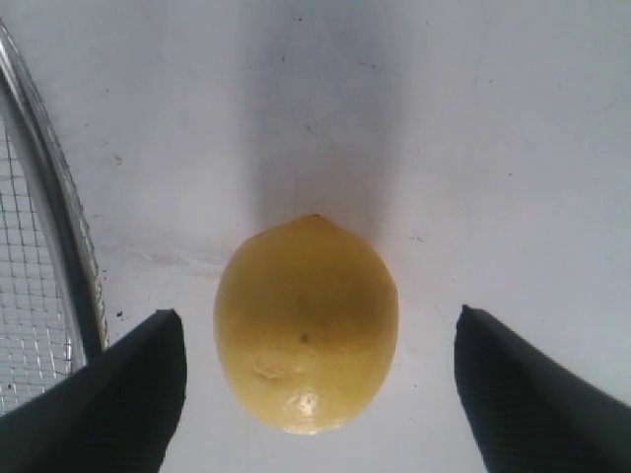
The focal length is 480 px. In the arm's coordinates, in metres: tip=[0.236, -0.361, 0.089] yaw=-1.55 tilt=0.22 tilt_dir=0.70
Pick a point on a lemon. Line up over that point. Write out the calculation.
Lemon: pixel (308, 305)
Spot straight below the gripper: (322, 339)
Error right in the image ≈ -0.004 m
Error up in the image ≈ 0.008 m
Image right, in the arm's axes = (cos(yaw), sin(yaw)) = (cos(-1.55), sin(-1.55)) = (0.021, -1.000)
Image up, in the arm's axes = (-sin(yaw), cos(yaw)) = (1.000, 0.021)
Move = error right × image right + error up × image up = -0.004 × (0.021, -1.000) + 0.008 × (1.000, 0.021) = (0.008, 0.004) m
New position = tip + move = (0.236, -0.361) + (0.008, 0.004) = (0.244, -0.357) m
Length of the move = √(0.008² + 0.004²) = 0.009 m
Lined up already (within 0.02 m)? 0.009 < 0.02, so yes
